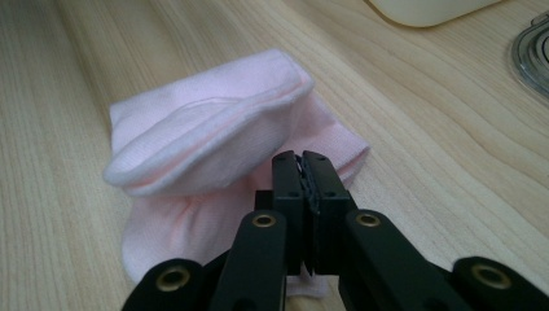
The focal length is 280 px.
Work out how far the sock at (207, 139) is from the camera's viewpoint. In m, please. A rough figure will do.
0.08 meters

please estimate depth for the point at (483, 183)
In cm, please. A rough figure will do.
12 centimeters

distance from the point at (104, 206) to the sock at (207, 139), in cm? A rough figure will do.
7 centimeters

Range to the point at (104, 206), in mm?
117 millimeters

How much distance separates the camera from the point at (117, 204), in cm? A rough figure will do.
12 centimeters

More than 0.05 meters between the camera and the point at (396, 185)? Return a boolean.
true

